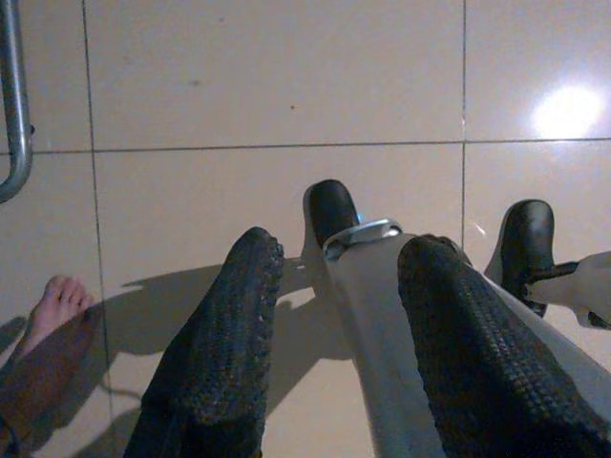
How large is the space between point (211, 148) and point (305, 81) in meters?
0.179

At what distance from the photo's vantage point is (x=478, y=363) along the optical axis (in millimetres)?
62

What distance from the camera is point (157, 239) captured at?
621 millimetres

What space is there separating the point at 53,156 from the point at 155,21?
0.261 m

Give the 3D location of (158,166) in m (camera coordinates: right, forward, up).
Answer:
(-0.235, 0.607, 0.097)

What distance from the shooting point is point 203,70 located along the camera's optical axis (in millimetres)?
592

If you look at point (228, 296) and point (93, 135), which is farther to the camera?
point (93, 135)

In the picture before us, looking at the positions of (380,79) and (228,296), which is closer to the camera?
(228,296)

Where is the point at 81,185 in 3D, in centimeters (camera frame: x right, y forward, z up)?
(-35.8, 61.3, 6.8)

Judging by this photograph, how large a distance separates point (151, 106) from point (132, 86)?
0.041 metres

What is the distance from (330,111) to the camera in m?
0.602

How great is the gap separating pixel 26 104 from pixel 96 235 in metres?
0.217

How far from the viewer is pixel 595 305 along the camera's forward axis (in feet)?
1.491

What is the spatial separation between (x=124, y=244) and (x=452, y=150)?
542 mm

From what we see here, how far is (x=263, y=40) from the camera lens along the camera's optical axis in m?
0.587

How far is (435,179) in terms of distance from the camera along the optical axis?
61.7 cm

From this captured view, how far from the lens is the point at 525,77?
0.600 meters

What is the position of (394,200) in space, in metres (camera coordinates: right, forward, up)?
(0.137, 0.621, 0.044)

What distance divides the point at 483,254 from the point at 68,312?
647 millimetres

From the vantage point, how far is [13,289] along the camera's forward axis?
0.645m
